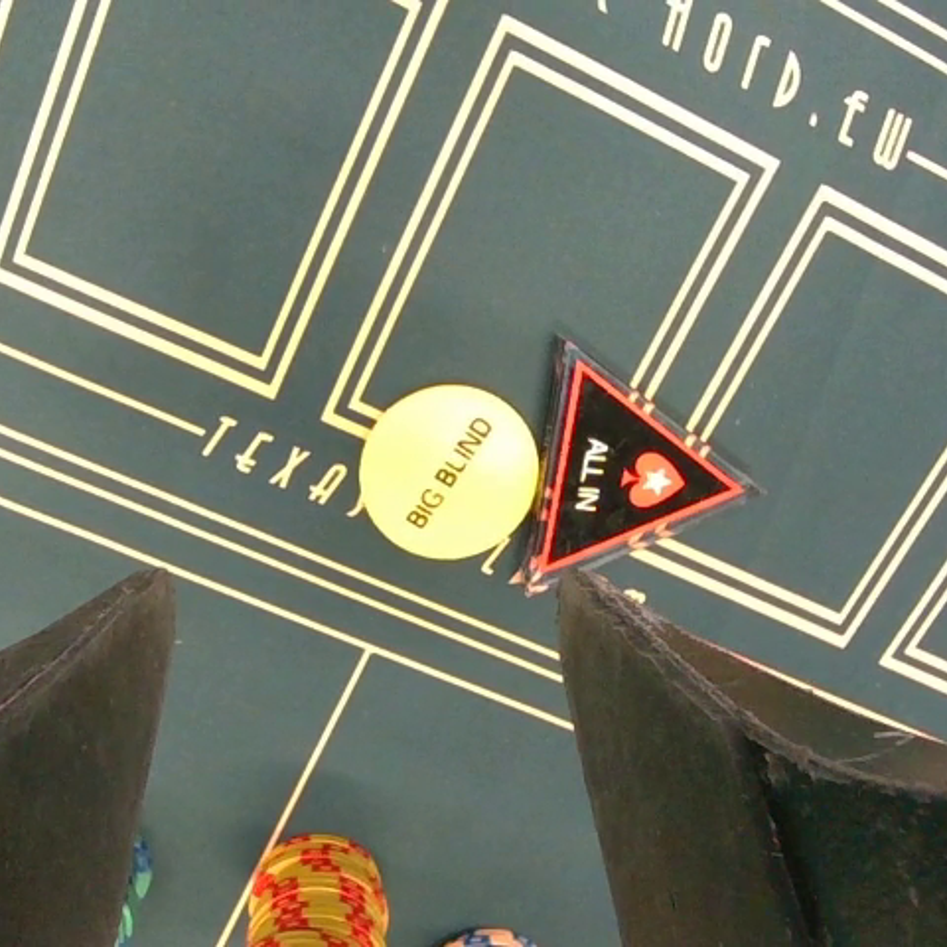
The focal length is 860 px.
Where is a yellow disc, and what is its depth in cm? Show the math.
Pixel: (450, 458)
Edges: (360, 472), (539, 472)
Size in pixels = 539 - 360 = 179 px
True size: about 4.8 cm
Depth = focal length * true size / size in pixels = 860 * 4.8 / 179 = 23.1 cm
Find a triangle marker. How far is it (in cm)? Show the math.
Pixel: (630, 478)
Edges: (556, 362), (643, 543)
Size in pixels = sqrt((643 - 556)^2 + (543 - 362)^2) = 201 px
True size: about 5.6 cm
Depth = focal length * true size / size in pixels = 860 * 5.6 / 201 = 24.0 cm
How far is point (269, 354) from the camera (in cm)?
22.3
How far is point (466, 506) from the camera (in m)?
0.23
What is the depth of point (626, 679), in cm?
11.1
